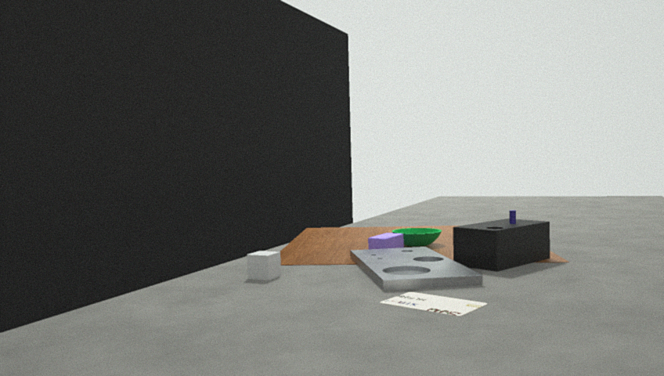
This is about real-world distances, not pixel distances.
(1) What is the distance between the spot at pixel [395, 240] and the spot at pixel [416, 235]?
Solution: 4.3 centimetres
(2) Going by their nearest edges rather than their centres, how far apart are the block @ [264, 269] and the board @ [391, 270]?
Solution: 10.0 centimetres
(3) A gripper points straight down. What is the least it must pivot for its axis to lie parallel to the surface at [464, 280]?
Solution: 0 degrees
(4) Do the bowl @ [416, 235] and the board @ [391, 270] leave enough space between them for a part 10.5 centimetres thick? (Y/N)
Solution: N
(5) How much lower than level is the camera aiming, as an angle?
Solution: 3 degrees
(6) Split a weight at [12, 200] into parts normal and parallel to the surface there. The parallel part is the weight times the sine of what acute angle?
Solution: 90 degrees
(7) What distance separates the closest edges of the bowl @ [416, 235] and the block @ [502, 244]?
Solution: 11.3 centimetres
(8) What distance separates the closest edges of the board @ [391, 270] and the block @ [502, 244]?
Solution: 0.8 centimetres
